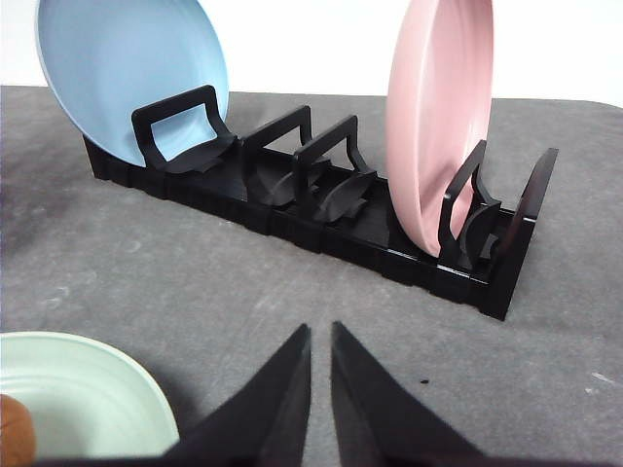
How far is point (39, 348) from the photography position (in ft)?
0.78

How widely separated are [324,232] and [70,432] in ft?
0.66

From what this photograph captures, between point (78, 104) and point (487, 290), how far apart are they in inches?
13.98

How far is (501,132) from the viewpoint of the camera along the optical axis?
569 mm

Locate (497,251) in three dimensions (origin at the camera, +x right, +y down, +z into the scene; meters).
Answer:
(0.122, 0.013, 0.302)

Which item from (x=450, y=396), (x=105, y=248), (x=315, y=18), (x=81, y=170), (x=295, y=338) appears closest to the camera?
(x=295, y=338)

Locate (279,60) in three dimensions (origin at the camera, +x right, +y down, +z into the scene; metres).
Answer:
(-0.062, -0.263, 0.678)

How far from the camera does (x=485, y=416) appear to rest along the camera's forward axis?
23.4cm

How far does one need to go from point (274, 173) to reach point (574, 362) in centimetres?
30.3

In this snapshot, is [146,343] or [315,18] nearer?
[146,343]

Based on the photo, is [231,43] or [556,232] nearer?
[556,232]

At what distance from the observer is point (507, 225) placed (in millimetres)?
361

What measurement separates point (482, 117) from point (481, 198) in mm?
73

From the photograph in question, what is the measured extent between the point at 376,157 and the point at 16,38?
0.59m

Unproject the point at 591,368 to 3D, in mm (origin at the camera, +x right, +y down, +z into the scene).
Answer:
(160, 81, 261)

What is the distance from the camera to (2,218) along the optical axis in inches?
14.93

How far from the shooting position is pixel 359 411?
7.4 cm

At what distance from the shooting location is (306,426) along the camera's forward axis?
101mm

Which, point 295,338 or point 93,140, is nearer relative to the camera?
point 295,338

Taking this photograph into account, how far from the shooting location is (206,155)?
449 mm

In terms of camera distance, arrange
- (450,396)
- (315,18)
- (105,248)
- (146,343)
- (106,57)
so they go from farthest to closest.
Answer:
1. (315,18)
2. (106,57)
3. (105,248)
4. (146,343)
5. (450,396)

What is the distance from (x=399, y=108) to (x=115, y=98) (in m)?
0.30

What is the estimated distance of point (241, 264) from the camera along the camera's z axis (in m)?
0.34
